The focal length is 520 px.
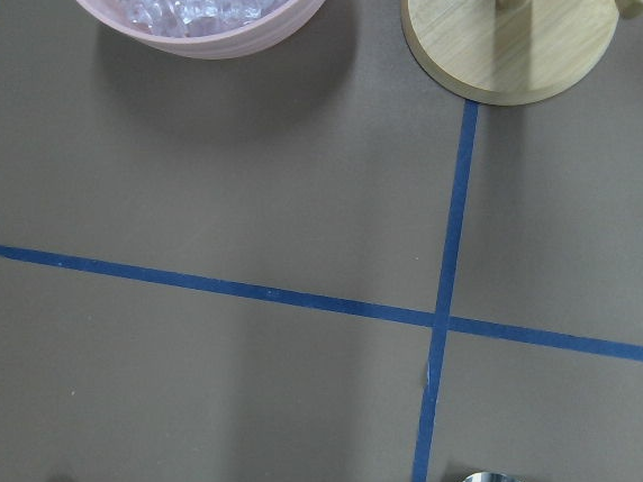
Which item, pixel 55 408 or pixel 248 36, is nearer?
pixel 248 36

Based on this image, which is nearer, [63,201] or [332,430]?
[332,430]

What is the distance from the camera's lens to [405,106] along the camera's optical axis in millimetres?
384

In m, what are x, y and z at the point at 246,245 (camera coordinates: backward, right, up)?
(-0.389, -0.056, -0.003)

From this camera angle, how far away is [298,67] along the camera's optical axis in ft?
1.301

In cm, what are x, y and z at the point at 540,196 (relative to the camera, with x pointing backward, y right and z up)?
(-36.8, 15.6, 3.2)

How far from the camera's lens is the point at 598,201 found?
0.363 metres

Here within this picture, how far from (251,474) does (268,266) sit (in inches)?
5.88

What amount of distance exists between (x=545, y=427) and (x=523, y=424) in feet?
0.049

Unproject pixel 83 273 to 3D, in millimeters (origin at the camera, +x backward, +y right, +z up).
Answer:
(-402, -182, -25)

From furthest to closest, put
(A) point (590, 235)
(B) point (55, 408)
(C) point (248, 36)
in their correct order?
1. (B) point (55, 408)
2. (A) point (590, 235)
3. (C) point (248, 36)

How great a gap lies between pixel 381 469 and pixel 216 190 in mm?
235

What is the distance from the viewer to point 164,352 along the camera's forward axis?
389 millimetres

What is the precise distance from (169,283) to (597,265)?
30.9cm

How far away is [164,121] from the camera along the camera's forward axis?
0.405m

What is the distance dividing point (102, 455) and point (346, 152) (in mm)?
289

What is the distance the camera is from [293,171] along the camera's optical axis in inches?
15.34

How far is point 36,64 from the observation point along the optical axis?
422mm

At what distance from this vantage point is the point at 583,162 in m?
0.366

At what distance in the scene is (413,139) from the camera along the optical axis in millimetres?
382

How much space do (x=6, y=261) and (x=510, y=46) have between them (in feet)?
1.356

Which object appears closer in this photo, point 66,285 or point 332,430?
point 332,430

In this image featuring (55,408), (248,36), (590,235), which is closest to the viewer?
(248,36)
